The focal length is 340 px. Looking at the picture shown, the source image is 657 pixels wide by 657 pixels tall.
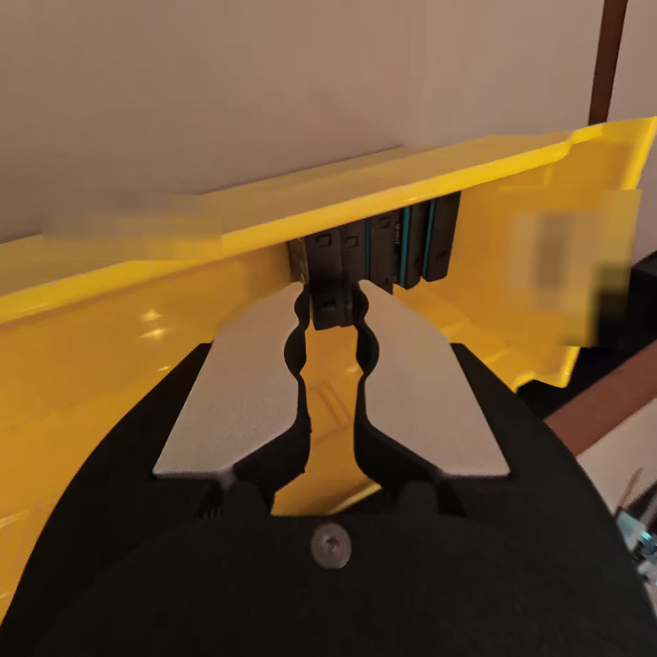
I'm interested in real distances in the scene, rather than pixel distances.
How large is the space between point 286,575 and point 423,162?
0.337 ft

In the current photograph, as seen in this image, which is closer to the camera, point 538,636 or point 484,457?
point 538,636

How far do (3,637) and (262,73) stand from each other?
6.62 inches

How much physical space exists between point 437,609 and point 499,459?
0.099 ft

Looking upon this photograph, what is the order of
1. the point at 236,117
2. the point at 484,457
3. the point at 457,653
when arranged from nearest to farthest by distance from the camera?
the point at 457,653
the point at 484,457
the point at 236,117

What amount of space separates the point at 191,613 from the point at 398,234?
138 millimetres

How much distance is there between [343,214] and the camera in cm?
6.7

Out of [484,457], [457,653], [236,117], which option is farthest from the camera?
[236,117]

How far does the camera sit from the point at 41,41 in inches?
4.12

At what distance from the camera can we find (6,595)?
4.59 inches

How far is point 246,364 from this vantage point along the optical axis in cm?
8.8

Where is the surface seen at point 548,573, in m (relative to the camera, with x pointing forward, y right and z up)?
(0.049, 0.030, -0.034)

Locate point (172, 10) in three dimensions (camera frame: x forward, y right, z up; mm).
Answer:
(112, -55, 112)

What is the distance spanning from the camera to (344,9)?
0.131 meters

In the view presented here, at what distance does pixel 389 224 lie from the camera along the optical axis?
5.50 inches

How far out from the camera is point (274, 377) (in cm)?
8.5

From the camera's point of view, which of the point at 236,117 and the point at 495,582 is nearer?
the point at 495,582

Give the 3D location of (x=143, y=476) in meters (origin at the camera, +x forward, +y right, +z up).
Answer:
(0.065, -0.034, -0.027)

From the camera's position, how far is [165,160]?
13.4 cm

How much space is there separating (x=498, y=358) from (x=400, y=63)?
0.478 ft

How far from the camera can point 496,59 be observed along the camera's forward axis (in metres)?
0.167

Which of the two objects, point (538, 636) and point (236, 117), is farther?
point (236, 117)
